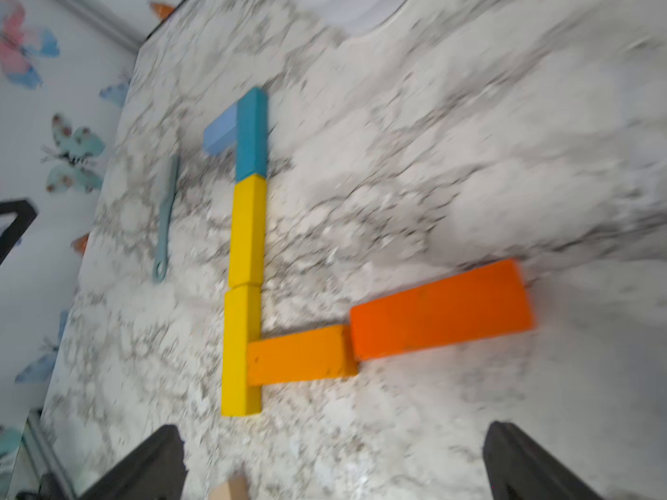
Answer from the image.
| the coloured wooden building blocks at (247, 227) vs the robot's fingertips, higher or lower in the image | higher |
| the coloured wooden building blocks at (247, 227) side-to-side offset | 3 inches to the left |
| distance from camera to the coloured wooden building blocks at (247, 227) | 11 inches |
